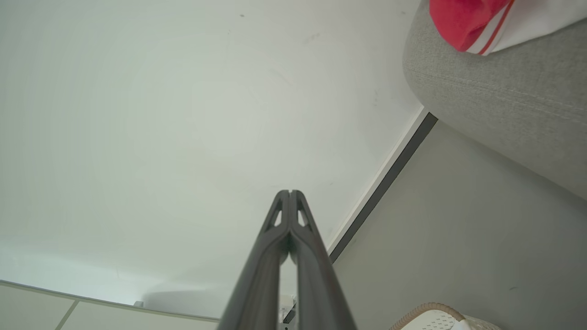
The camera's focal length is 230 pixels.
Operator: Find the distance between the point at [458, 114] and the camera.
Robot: 0.258 m.
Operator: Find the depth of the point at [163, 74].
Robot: 0.508 m.
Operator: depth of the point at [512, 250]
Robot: 0.363 m.
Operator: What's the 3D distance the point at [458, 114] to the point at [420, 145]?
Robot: 0.412 m.
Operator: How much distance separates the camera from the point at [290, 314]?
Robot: 0.936 m.
